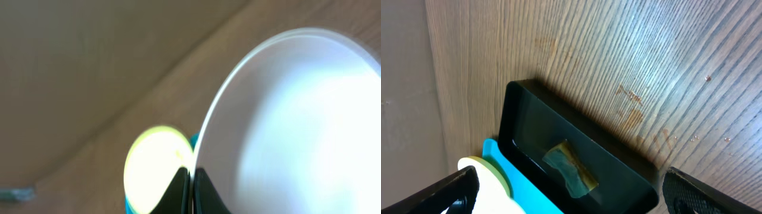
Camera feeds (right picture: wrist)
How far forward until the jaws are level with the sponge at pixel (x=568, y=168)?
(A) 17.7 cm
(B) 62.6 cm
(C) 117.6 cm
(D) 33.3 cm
A
